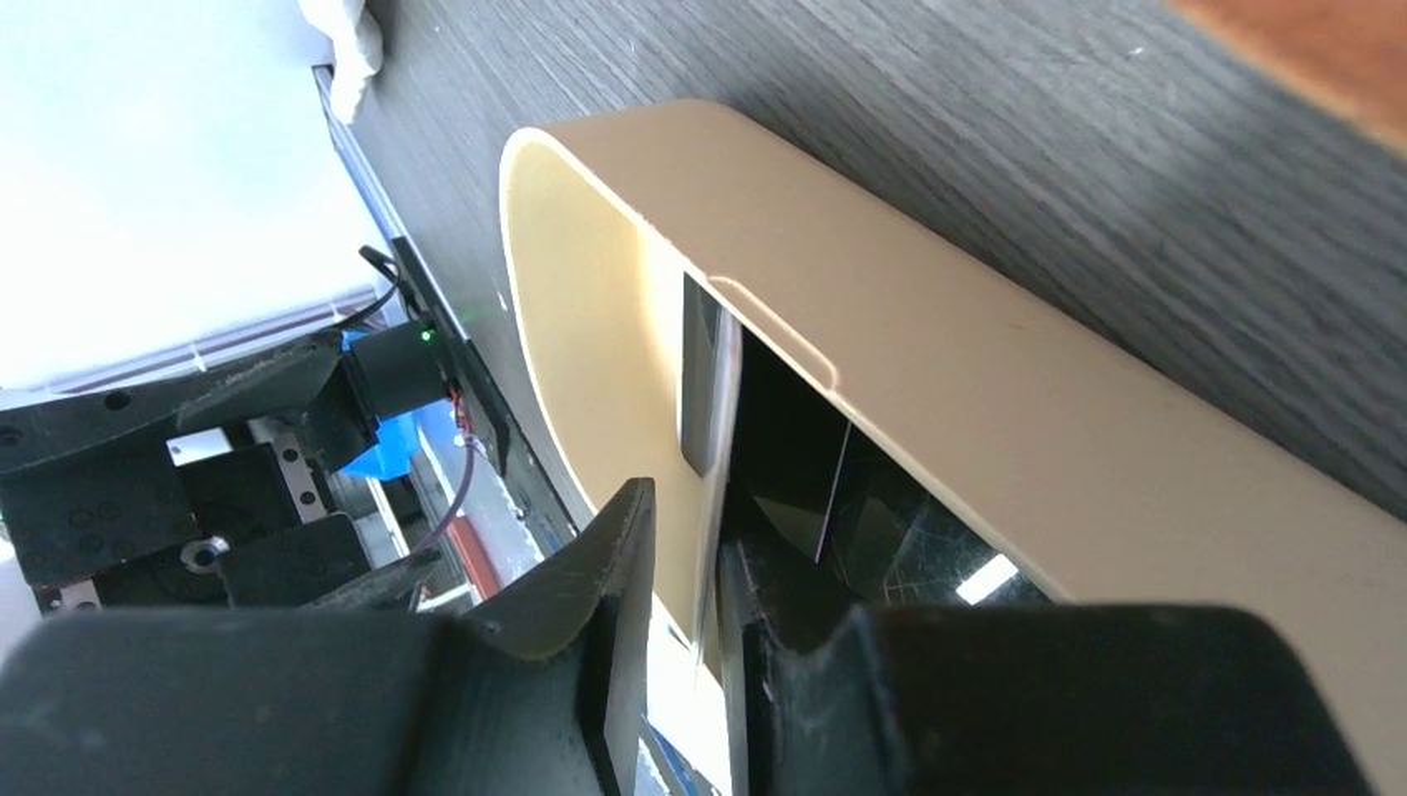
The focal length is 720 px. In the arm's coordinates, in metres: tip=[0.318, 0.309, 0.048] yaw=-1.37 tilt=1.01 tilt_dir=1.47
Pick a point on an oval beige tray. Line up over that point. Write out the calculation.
Oval beige tray: at (1140, 504)
Where the gripper would land: (814, 434)
Error right in the picture ≈ 0.075 m
Error up in the picture ≈ 0.053 m (measured parallel to the ground, though from here the point appears below the landing spot)
Picture right, in the arm's axes = (cos(yaw), sin(yaw)) = (cos(-1.37), sin(-1.37)) = (0.199, -0.980)
Picture up, in the arm's axes = (-sin(yaw), cos(yaw)) = (0.980, 0.199)
Move = error right × picture right + error up × picture up = 0.075 × (0.199, -0.980) + 0.053 × (0.980, 0.199) = (0.067, -0.063) m
New position = tip + move = (0.318, 0.309) + (0.067, -0.063) = (0.385, 0.246) m
Length of the move = √(0.067² + (-0.063)²) = 0.092 m
Already lined up (within 0.02 m)? 0.092 ≥ 0.02, so no
